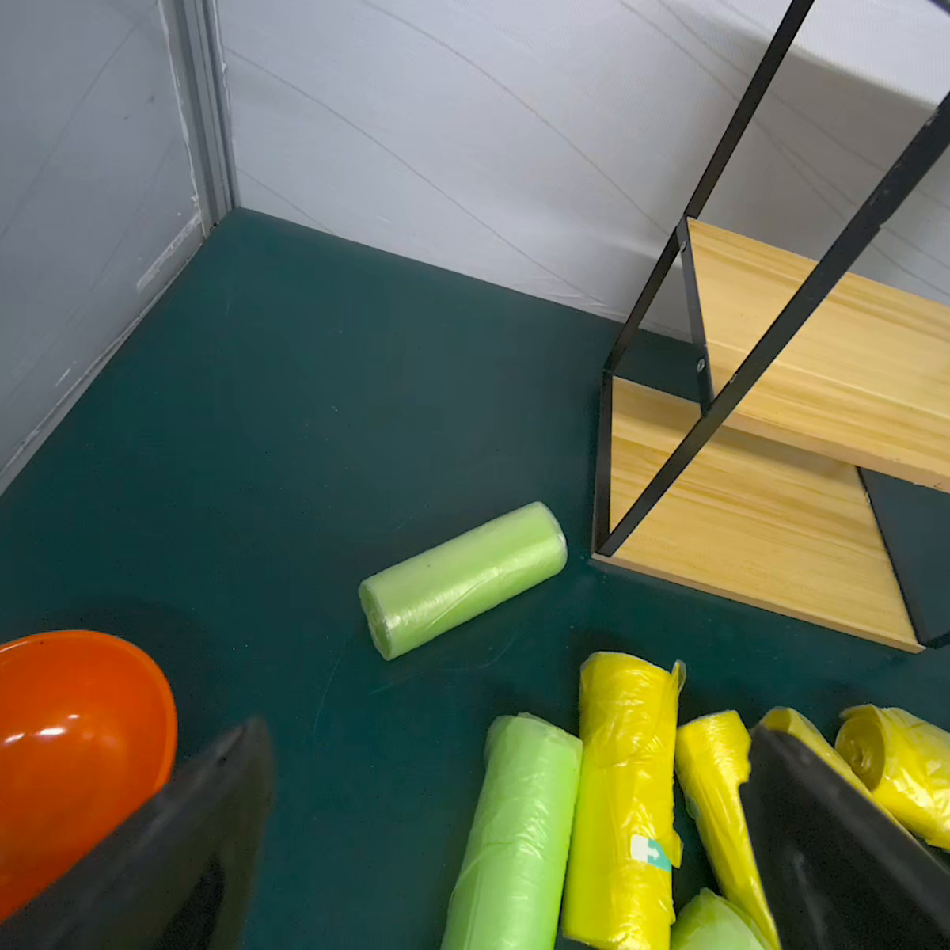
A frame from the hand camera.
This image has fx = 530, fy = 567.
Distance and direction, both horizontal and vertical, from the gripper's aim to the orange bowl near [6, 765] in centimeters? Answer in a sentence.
The in-plane displacement between the gripper axis and the orange bowl near [6, 765] amounts to 23.4 cm left and 14.1 cm down.
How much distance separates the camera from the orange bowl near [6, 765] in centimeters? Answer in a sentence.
Seen from the camera, the orange bowl near [6, 765] lies at a depth of 24.6 cm.
